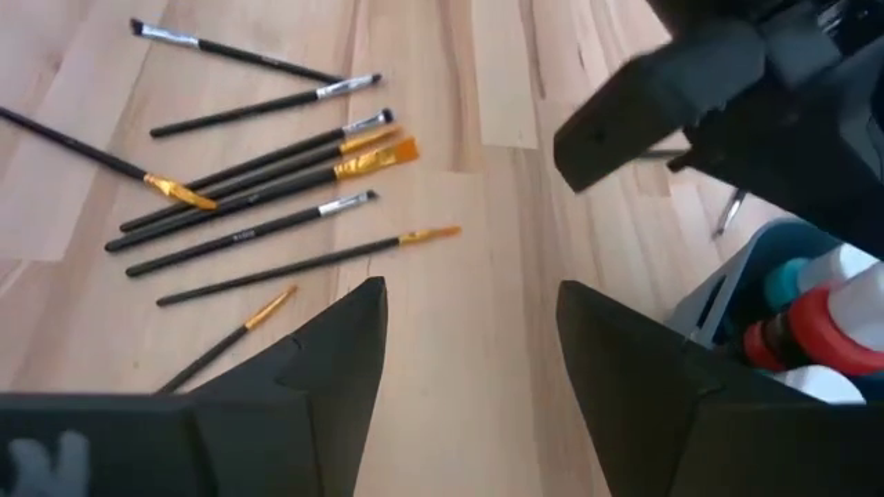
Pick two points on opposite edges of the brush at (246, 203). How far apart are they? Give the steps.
True size ≈ 18.5 cm
Opposite edges: (107, 250), (416, 147)
Apparent size = sqrt((416 - 107)^2 + (250 - 147)^2) = 326 px
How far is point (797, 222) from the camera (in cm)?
21.4
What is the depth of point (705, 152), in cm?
15.3
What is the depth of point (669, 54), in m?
0.098
